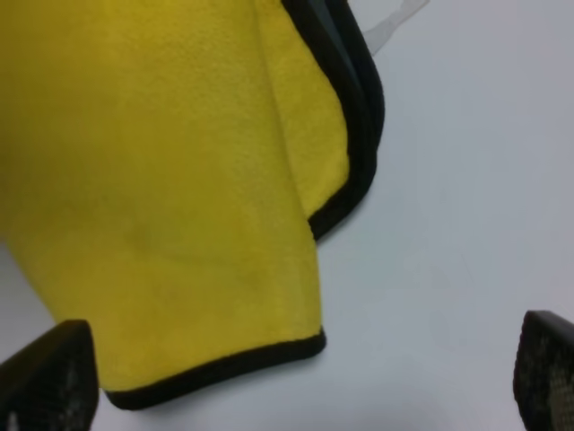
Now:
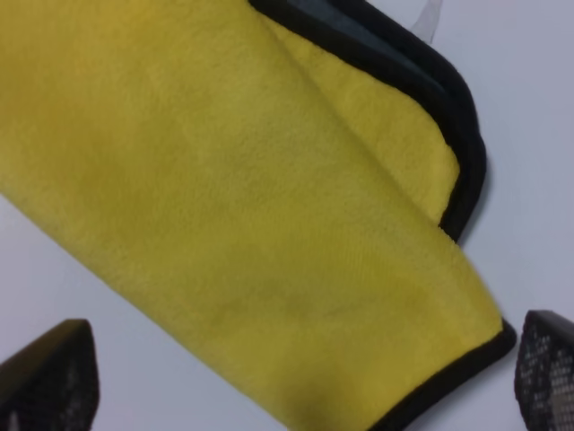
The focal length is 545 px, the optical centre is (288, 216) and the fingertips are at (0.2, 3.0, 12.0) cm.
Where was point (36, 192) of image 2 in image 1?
out of view
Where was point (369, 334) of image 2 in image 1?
[201, 291]
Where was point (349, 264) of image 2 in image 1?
[214, 219]
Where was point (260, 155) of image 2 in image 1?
[175, 70]
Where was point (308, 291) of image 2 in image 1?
[163, 227]
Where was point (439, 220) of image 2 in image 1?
[310, 216]
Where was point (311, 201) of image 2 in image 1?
[206, 142]
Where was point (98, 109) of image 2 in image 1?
out of view
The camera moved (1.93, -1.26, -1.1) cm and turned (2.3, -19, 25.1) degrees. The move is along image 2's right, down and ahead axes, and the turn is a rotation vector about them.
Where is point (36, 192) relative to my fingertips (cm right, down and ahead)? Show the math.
In image 1: out of view, so can't triangulate
Depth by eye: about 21.1 cm
Right of the camera = (x - centre x) * depth / focal length = (36 - 288) * 21.1 / 545 = -9.8 cm
Down from the camera = (y - centre y) * depth / focal length = (192 - 216) * 21.1 / 545 = -0.9 cm
Offset = (right, down, depth) - fingertips = (-9.8, -0.9, 21.1) - (0.2, 3.0, 12.0) = (-10.0, -3.9, 9.1) cm
Between the fingers? no
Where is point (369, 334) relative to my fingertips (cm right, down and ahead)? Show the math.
In image 1: (201, 291)
Lens distortion: small
With the camera's turn undone = (201, 291) rotated by (-2.3, 19, -25.1) degrees = (424, 305)
Shift in x = 424 - 369 = 55 px
Pixels from centre = 424 - 288 = 136 px
Depth = (focal length * move right - pixels from centre * move ahead) / shift = (545 * 1.93 - 136 * (-1.1)) / 55 = (1051.85 - (-149.6)) / 55 = 1201.45 / 55 = 21.8 cm
Right of the camera = (x - centre x) * depth / focal length = (369 - 288) * 21.8 / 545 = 3.2 cm
Down from the camera = (y - centre y) * depth / focal length = (334 - 216) * 21.8 / 545 = 4.7 cm
Offset = (right, down, depth) - fingertips = (3.2, 4.7, 21.8) - (0.2, 3.0, 12.0) = (3.0, 1.7, 9.8) cm
Between the fingers? no
